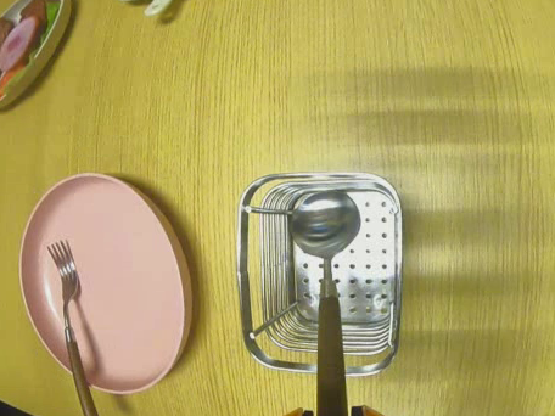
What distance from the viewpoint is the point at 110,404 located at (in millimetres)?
323

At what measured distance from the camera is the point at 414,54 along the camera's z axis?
0.259 meters

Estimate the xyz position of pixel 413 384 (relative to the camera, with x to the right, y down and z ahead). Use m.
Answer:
(0.093, 0.144, 0.239)

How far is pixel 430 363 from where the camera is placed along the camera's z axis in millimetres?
237

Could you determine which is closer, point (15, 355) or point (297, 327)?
point (297, 327)

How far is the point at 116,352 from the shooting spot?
12.32 inches

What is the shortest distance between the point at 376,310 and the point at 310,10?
0.276 metres

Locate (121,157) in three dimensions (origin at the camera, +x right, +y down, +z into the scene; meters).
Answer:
(-0.142, -0.054, 0.332)

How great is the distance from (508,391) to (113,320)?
33.2 centimetres

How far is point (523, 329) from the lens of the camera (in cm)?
21.9

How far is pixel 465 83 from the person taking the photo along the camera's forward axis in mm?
246

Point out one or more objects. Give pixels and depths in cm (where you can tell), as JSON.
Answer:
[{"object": "food dish", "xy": [18, 46]}, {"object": "wire holder", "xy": [309, 270]}, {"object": "pink plate", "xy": [122, 285], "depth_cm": 31.5}, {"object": "table", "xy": [547, 169], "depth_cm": 22.4}]

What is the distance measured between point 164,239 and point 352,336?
0.153 metres

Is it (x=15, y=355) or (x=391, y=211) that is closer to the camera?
(x=391, y=211)

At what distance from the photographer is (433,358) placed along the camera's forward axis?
0.237 m

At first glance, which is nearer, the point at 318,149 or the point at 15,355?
the point at 318,149

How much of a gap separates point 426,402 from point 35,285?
0.371 metres

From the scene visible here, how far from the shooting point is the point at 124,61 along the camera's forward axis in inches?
13.51
